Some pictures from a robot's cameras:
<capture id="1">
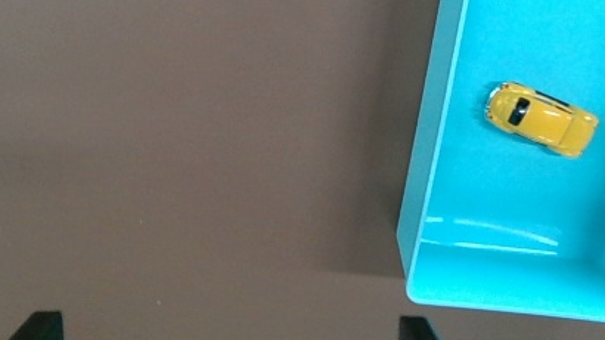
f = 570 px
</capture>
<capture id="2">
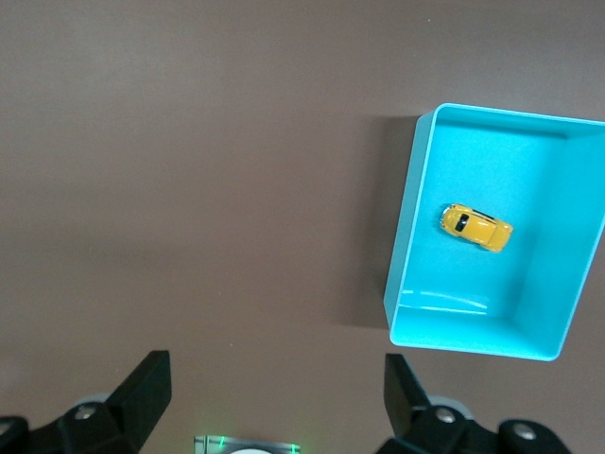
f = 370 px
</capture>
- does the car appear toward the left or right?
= right
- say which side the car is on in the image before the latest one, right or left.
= right
